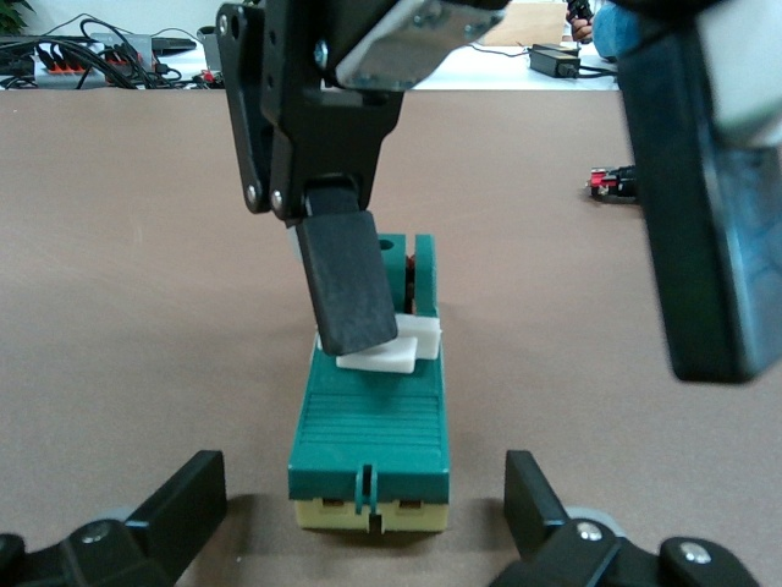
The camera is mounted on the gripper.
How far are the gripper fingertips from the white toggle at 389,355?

5.1 cm

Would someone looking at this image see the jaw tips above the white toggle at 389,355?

no

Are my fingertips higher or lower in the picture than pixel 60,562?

higher

